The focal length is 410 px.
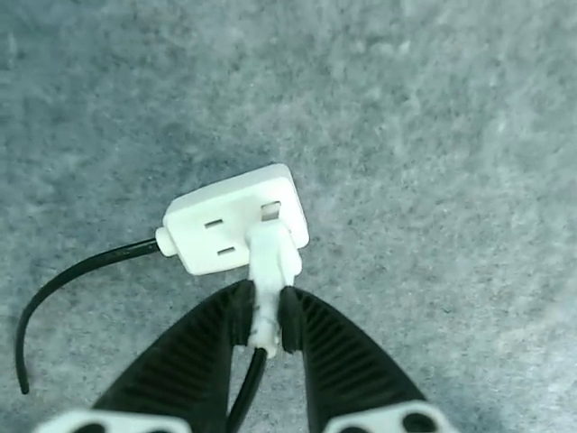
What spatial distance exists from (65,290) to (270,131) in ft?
0.305

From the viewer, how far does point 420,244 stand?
14.7 cm

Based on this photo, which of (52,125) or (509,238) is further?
(509,238)

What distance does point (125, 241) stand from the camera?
137 millimetres

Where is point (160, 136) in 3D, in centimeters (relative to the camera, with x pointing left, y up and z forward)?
(4.1, 2.4, 12.0)

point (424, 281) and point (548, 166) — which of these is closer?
point (548, 166)

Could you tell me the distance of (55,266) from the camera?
140 millimetres

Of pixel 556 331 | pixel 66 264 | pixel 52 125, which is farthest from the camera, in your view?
pixel 556 331

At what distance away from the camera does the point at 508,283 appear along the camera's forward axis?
16.0 centimetres

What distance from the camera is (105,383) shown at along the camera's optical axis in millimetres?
170

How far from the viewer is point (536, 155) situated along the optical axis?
0.133 m

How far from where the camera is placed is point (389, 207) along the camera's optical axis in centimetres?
13.8

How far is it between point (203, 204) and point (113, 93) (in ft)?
0.134

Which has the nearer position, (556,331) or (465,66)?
(465,66)

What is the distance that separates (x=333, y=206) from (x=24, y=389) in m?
0.149

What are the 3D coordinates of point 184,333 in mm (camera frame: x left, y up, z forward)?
(28, -28, 99)

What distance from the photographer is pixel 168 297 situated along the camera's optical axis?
5.92 inches

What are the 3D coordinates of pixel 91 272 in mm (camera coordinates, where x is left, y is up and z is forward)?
(73, -19, 142)

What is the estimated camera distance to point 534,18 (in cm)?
11.2

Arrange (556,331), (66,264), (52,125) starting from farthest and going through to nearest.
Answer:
(556,331)
(66,264)
(52,125)

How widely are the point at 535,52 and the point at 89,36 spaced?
12.3 centimetres

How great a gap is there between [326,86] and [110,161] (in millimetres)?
68

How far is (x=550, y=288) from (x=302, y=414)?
0.398ft
